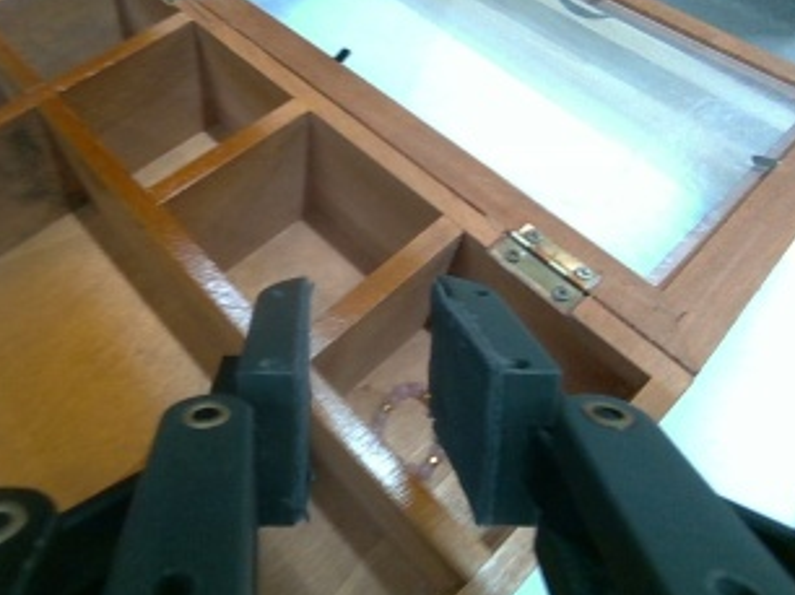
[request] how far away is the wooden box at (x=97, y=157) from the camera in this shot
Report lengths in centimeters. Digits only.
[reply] 16.7
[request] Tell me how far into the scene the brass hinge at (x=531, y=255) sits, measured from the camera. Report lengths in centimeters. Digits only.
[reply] 14.6
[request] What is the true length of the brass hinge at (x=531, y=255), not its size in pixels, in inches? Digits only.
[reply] 1.0
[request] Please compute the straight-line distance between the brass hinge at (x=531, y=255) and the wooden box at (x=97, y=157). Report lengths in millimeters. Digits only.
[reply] 126
